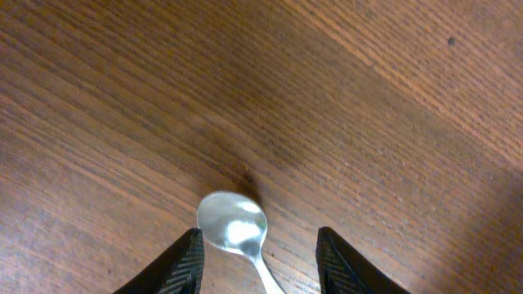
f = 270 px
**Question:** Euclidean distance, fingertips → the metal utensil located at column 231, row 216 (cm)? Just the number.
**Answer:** 2.4

